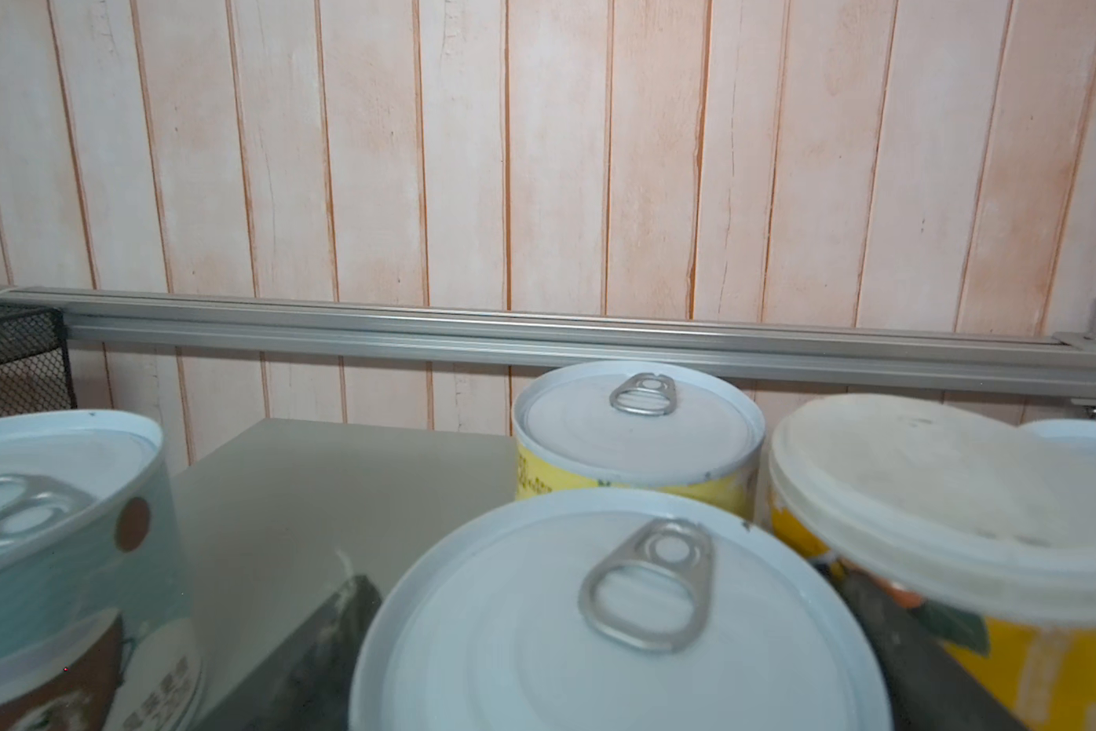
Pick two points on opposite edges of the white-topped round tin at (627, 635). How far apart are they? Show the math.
Real size ≈ 7.3 cm
Edges: (367, 635), (864, 635)
Apparent size = 864 − 367 = 497 px
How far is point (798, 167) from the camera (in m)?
0.37
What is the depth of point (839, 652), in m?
0.07
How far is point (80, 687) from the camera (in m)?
0.10
